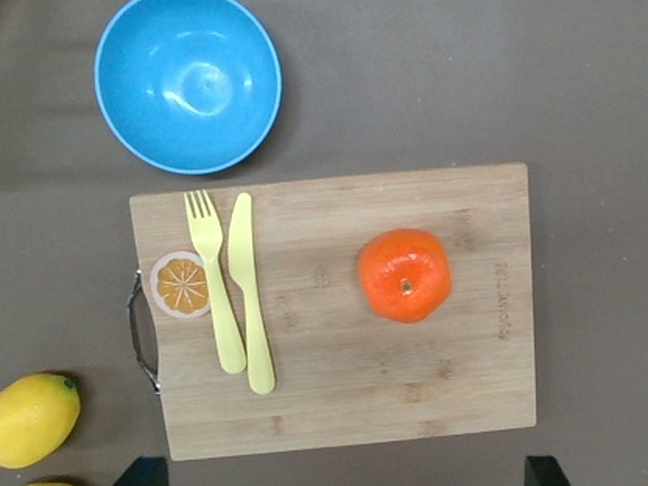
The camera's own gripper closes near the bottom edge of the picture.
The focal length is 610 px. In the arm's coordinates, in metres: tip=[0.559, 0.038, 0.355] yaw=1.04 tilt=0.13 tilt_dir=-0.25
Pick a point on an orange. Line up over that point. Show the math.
Orange: at (404, 270)
Where the gripper would land: (359, 231)
Error right in the image ~ 0.034 m
Error up in the image ~ -0.020 m
Image right, in the arm's axes = (cos(yaw), sin(yaw)) = (cos(1.04), sin(1.04)) = (0.506, 0.862)
Image up, in the arm's axes = (-sin(yaw), cos(yaw)) = (-0.862, 0.506)
Move = error right * image right + error up * image up = 0.034 * (0.506, 0.862) + (-0.020) * (-0.862, 0.506) = (0.034, 0.019) m
New position = tip + move = (0.559, 0.038) + (0.034, 0.019) = (0.593, 0.057) m
Length of the move = sqrt(0.034**2 + 0.019**2) = 0.039 m
Lined up already (within 0.02 m)? 0.039 >= 0.02, so no
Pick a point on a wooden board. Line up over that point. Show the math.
Wooden board: at (362, 376)
Where the gripper would land: (359, 231)
Error right in the image ~ 0.000 m
Error up in the image ~ -0.128 m
Image right, in the arm's axes = (cos(yaw), sin(yaw)) = (cos(1.04), sin(1.04)) = (0.506, 0.862)
Image up, in the arm's axes = (-sin(yaw), cos(yaw)) = (-0.862, 0.506)
Move = error right * image right + error up * image up = 0.000 * (0.506, 0.862) + (-0.128) * (-0.862, 0.506) = (0.110, -0.065) m
New position = tip + move = (0.559, 0.038) + (0.110, -0.065) = (0.669, -0.027) m
Length of the move = sqrt(0.110**2 + (-0.065)**2) = 0.128 m
Lined up already (within 0.02 m)? 0.128 >= 0.02, so no
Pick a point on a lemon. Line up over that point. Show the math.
Lemon: at (27, 421)
Where the gripper would land: (359, 231)
Error right in the image ~ -0.269 m
Error up in the image ~ -0.139 m
Image right, in the arm's axes = (cos(yaw), sin(yaw)) = (cos(1.04), sin(1.04)) = (0.506, 0.862)
Image up, in the arm's axes = (-sin(yaw), cos(yaw)) = (-0.862, 0.506)
Move = error right * image right + error up * image up = -0.269 * (0.506, 0.862) + (-0.139) * (-0.862, 0.506) = (-0.016, -0.302) m
New position = tip + move = (0.559, 0.038) + (-0.016, -0.302) = (0.543, -0.264) m
Length of the move = sqrt((-0.016)**2 + (-0.302)**2) = 0.302 m
Lined up already (within 0.02 m)? 0.302 >= 0.02, so no
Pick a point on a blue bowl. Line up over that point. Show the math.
Blue bowl: at (186, 63)
Where the gripper would land: (359, 231)
Error right in the image ~ -0.132 m
Error up in the image ~ 0.137 m
Image right, in the arm's axes = (cos(yaw), sin(yaw)) = (cos(1.04), sin(1.04)) = (0.506, 0.862)
Image up, in the arm's axes = (-sin(yaw), cos(yaw)) = (-0.862, 0.506)
Move = error right * image right + error up * image up = -0.132 * (0.506, 0.862) + 0.137 * (-0.862, 0.506) = (-0.185, -0.044) m
New position = tip + move = (0.559, 0.038) + (-0.185, -0.044) = (0.374, -0.006) m
Length of the move = sqrt((-0.185)**2 + (-0.044)**2) = 0.190 m
Lined up already (within 0.02 m)? 0.190 >= 0.02, so no
